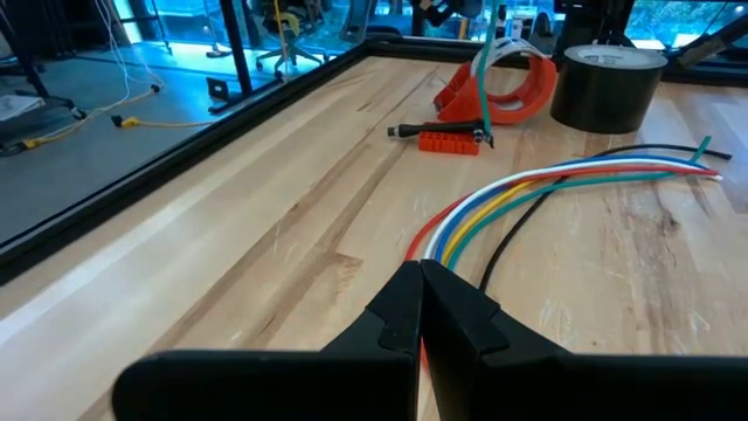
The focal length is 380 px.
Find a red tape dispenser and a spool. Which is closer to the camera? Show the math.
Red tape dispenser: pixel (512, 107), depth ≈ 45.0 cm
Spool: pixel (609, 77), depth ≈ 40.0 cm
Comparison: 40.0 < 45.0
Closer: spool
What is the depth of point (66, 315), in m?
0.247
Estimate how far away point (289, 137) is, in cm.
45.3
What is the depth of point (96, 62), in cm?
380.6
